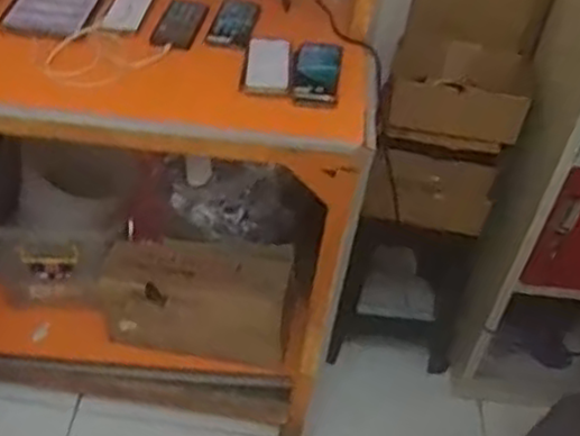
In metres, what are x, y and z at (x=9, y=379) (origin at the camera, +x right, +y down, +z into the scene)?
(-0.658, 0.376, 1.762)

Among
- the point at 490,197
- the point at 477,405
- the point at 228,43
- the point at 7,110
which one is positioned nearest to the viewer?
the point at 7,110

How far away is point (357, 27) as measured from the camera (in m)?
1.56

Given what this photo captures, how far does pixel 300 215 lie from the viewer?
1.64m

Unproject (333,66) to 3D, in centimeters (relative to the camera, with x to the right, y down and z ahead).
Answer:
(7.2, -25.8, 140.0)

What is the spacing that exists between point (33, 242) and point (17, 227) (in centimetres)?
5.5

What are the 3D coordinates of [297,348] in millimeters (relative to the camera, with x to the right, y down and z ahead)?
(16, 282, 1682)

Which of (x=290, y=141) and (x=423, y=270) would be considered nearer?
(x=290, y=141)

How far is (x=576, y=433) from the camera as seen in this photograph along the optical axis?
138.2cm

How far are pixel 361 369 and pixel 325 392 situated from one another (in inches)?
4.81

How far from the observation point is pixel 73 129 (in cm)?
126.4

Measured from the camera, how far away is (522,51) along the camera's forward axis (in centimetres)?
177.2

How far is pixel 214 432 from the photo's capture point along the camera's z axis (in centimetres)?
176.5

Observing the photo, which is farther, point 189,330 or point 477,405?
point 477,405

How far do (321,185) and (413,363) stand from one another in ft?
3.02

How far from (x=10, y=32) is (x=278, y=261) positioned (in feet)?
2.30

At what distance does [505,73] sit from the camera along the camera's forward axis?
179.0 centimetres

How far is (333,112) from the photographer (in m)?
1.35

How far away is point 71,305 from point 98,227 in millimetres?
203

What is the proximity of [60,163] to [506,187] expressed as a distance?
980mm

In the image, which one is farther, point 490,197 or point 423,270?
point 423,270

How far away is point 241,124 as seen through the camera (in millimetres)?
1335

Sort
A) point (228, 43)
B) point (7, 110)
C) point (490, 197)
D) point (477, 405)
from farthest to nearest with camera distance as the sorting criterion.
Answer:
point (477, 405)
point (490, 197)
point (228, 43)
point (7, 110)
